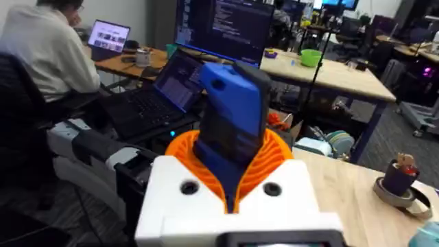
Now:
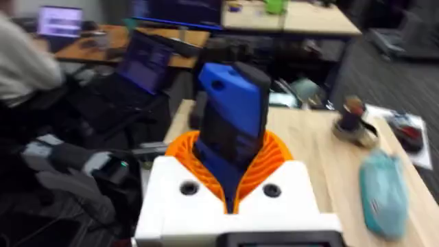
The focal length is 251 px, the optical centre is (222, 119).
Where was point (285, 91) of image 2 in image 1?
[320, 138]
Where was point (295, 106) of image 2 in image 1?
[330, 155]
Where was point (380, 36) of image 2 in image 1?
[410, 109]
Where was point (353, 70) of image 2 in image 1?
[381, 137]
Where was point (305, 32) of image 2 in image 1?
[336, 88]
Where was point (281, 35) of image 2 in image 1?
[312, 87]
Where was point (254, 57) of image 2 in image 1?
[281, 105]
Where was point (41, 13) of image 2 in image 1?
[93, 26]
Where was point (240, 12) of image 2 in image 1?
[274, 59]
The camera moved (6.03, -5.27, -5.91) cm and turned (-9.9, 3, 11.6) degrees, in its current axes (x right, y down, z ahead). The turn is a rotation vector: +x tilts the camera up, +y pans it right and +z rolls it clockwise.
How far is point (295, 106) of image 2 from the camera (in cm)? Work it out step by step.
Match in image 1: (330, 155)
Lens distortion: small
Without the rotation = (330, 155) rotated by (9.9, -3, -11.6) degrees = (315, 91)
Disparity in x = 315 − 295 = 20 px
Pixels from centre = 315 − 222 = 93 px
Depth = (focal length × move right − pixels from centre × move ahead) ÷ disparity = (251 × 6.03 − 93 × (-5.91)) ÷ 20 = (1513.53 − (-549.63)) ÷ 20 = 2063.16 ÷ 20 = 103.2 cm
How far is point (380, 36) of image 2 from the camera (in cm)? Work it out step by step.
Match in image 1: (410, 109)
Lens distortion: small
Without the rotation = (410, 109) rotated by (9.9, -3, -11.6) degrees = (386, 30)
Disparity in x = 386 − 380 = 6 px, too small to triangulate
Depth by eye ≈ 359.0 cm
